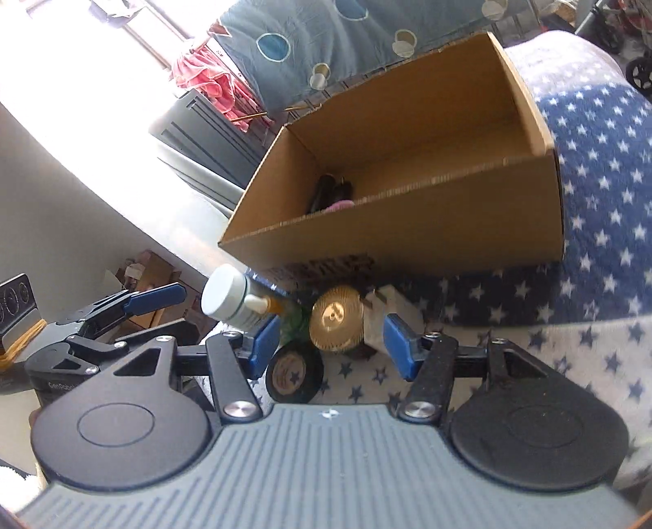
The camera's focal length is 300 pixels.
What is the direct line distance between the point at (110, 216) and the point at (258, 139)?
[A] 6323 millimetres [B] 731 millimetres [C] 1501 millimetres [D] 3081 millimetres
C
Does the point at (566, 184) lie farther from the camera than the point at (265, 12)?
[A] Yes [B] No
B
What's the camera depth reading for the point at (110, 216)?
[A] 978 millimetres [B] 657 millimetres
A
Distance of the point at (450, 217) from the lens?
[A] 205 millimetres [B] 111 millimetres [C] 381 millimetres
A
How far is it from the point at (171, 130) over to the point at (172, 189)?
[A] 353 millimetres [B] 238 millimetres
A
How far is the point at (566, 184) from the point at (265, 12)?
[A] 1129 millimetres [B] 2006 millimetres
B
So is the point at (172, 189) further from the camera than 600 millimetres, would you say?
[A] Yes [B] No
A
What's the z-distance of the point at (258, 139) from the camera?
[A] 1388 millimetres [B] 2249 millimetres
B
